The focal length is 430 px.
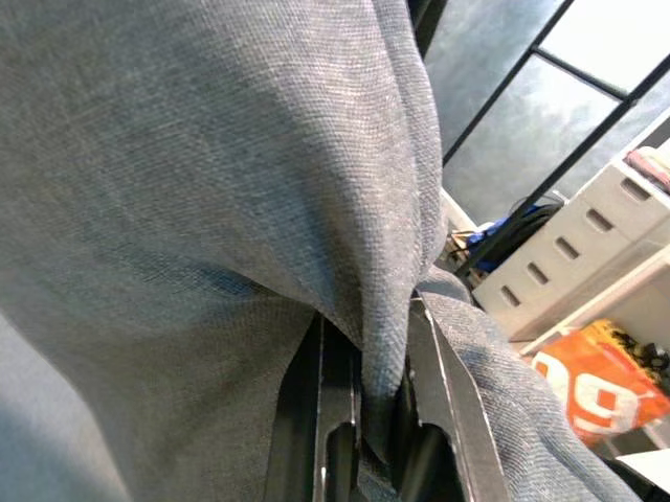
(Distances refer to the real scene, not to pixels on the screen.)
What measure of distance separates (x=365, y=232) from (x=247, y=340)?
51 mm

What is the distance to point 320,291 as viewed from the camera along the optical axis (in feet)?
0.238

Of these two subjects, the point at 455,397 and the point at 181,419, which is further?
the point at 181,419

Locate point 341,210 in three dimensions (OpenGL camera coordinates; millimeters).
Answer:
(0, 6, -65)

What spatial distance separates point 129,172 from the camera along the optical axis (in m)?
0.066

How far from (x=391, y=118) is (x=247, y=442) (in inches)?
3.35

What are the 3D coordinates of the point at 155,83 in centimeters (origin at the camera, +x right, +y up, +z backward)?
(-2.6, 2.4, -6.1)

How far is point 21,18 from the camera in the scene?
62mm

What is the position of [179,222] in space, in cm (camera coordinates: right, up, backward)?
(-2.6, 0.5, -7.1)

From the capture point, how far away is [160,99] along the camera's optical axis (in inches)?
2.41

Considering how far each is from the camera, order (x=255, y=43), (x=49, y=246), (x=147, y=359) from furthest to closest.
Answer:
(x=147, y=359)
(x=49, y=246)
(x=255, y=43)

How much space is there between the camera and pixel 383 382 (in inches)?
2.88

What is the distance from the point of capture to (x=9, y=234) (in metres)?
0.084

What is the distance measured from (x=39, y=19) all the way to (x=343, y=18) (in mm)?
45

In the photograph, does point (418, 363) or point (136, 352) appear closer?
point (418, 363)

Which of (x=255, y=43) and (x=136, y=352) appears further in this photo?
(x=136, y=352)

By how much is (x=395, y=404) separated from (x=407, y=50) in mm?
68

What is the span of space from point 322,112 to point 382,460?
0.064 meters

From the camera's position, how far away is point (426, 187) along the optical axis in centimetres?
8.6

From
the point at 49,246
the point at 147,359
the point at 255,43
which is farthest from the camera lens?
the point at 147,359

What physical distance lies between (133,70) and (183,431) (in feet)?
0.322

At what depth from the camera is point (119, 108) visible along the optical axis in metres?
0.062

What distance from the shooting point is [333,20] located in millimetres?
66
